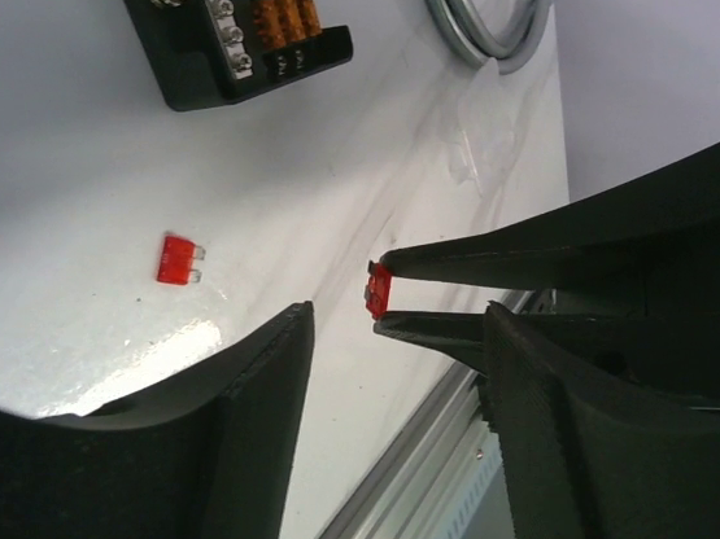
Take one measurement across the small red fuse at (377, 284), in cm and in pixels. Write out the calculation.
Actual span: about 1.9 cm
Edges: (373, 316), (381, 265)
Apparent span = sqrt((381 - 373)^2 + (316 - 265)^2) = 52 px
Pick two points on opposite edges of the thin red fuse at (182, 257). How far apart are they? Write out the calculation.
Actual span: about 1.9 cm
Edges: (177, 284), (186, 238)
Apparent span = sqrt((186 - 177)^2 + (284 - 238)^2) = 47 px
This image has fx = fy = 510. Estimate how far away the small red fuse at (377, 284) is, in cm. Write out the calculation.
Distance = focal length * actual span / apparent span = 510 * 1.9 / 52 = 18.6 cm
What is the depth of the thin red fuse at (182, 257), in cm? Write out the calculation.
Distance = focal length * actual span / apparent span = 510 * 1.9 / 47 = 20.6 cm
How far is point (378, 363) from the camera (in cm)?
33.4
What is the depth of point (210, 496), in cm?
8.0
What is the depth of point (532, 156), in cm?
56.0
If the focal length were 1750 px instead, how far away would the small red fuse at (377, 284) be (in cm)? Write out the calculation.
Distance = focal length * actual span / apparent span = 1750 * 1.9 / 52 = 63.9 cm
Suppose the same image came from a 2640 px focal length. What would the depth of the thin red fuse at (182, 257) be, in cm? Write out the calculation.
Distance = focal length * actual span / apparent span = 2640 * 1.9 / 47 = 106.7 cm
